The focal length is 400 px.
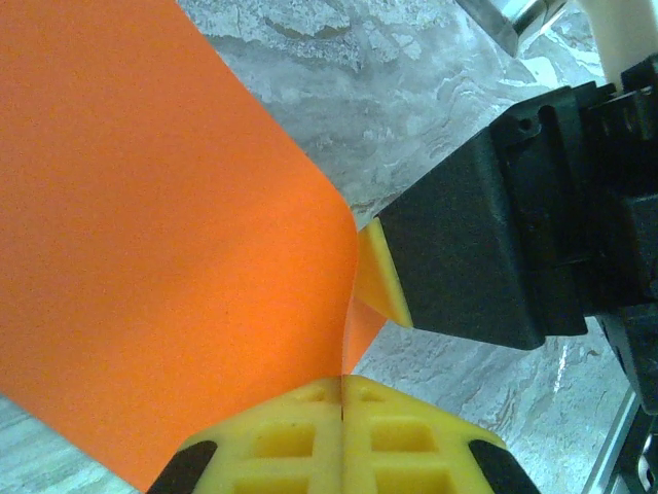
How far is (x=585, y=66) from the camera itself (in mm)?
276

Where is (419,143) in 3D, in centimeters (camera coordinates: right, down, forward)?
(3.9, -4.8, 18.5)

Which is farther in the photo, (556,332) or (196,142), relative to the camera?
(196,142)

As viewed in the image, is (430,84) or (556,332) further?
(430,84)

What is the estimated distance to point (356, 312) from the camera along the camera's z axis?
0.516 feet

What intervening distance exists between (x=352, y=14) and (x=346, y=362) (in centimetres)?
14.5

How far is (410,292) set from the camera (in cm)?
11.8

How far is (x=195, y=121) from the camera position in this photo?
132 mm

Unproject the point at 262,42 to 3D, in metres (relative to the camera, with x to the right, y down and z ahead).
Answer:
(-0.026, -0.076, 0.149)

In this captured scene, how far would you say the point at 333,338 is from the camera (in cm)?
15.2

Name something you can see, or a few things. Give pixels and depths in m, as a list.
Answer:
- sheet (154,226): 0.123 m

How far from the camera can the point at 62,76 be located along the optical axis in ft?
0.375

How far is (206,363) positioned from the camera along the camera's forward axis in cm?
12.7

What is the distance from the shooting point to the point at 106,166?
0.118m

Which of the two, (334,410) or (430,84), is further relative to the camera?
(430,84)

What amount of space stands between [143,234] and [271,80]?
73 millimetres

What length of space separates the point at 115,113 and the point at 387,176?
10.3 centimetres

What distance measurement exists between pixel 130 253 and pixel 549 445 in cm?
22.2
